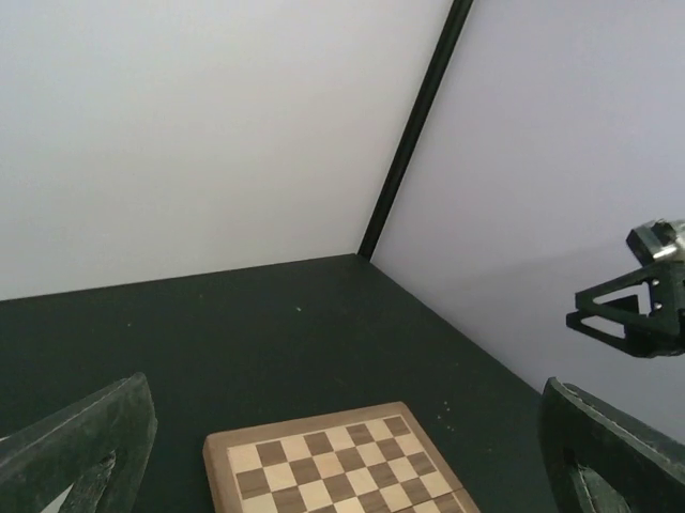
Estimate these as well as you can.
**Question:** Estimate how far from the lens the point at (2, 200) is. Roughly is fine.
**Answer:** 55 cm

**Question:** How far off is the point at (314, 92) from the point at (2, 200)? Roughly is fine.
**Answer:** 51 cm

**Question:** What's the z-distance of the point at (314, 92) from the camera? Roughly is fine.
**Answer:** 77 cm

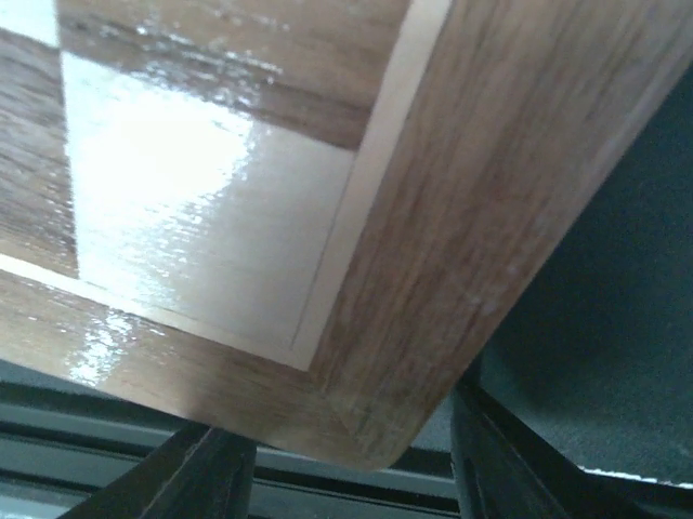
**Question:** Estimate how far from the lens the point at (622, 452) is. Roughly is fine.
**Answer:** 10 cm

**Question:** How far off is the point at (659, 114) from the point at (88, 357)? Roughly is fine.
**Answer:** 9 cm

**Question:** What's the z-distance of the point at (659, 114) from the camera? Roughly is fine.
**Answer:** 6 cm

